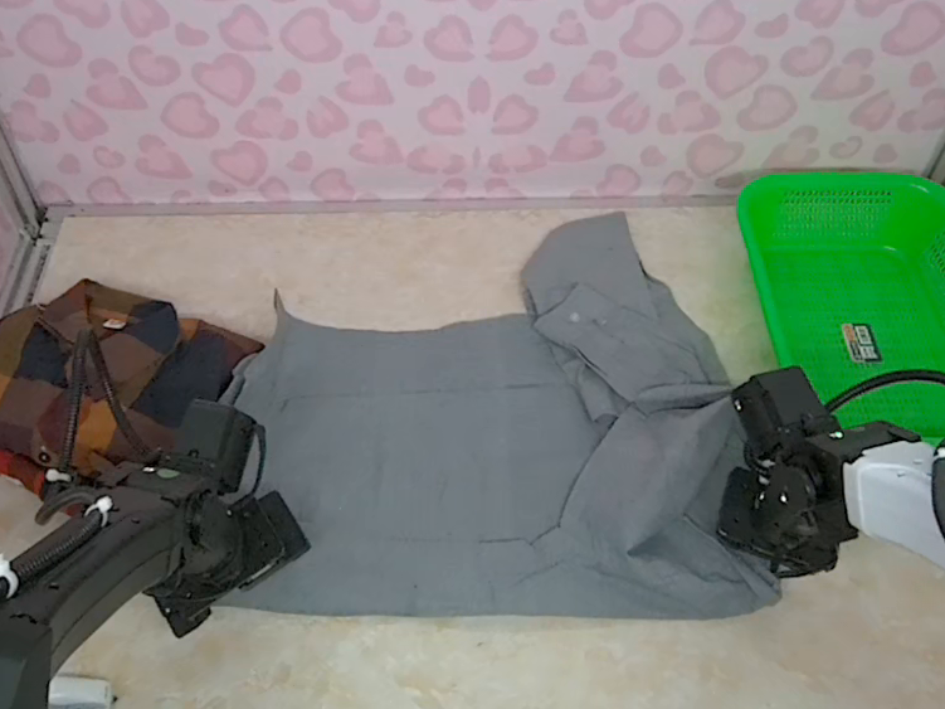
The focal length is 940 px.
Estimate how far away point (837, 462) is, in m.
0.656
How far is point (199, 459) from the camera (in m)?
0.737
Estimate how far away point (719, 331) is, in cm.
110.0
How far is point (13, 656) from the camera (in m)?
0.441
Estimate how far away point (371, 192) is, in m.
1.247
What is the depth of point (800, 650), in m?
0.871
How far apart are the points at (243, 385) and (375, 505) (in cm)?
18.1
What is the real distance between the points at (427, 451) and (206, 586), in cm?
28.1
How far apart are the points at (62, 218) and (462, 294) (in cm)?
54.0
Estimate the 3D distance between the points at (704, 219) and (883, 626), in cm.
53.6
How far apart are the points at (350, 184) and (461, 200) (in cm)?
14.9
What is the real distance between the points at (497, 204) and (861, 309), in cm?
46.1
